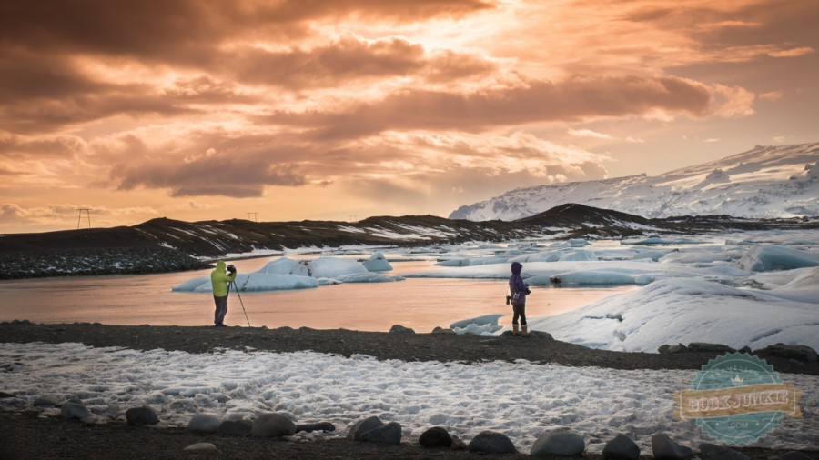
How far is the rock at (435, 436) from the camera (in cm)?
721.5
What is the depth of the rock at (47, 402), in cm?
893.8
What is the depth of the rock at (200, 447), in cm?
687.9
